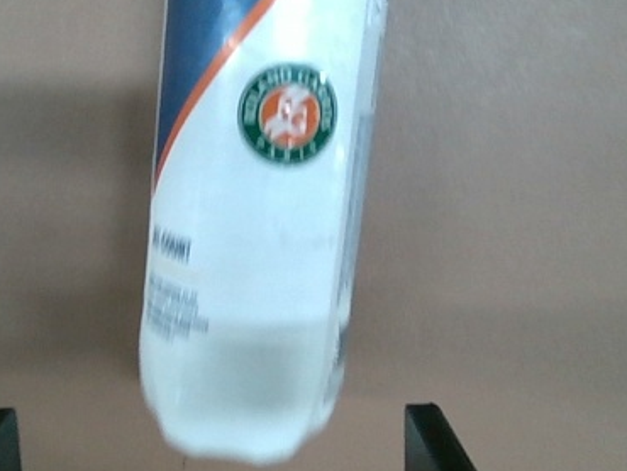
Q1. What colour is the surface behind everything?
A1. It is a brownish tan.

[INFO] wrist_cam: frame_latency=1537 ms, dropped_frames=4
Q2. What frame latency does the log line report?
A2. The log line reports a frame latency of 1537 ms.

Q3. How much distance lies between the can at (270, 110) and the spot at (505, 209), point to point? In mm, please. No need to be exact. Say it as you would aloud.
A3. one hundred twenty-four millimetres

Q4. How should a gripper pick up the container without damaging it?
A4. Grip it gently around the middle of its body, using only enough force to stop it slipping or getting crushed.

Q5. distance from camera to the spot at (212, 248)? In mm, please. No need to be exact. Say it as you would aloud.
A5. two hundred two millimetres

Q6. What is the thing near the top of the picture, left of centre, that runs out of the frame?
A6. It looks like a tube-shaped container with a printed label and a round Roland Garros style logo.

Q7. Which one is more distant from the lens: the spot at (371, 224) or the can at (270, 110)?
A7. the spot at (371, 224)

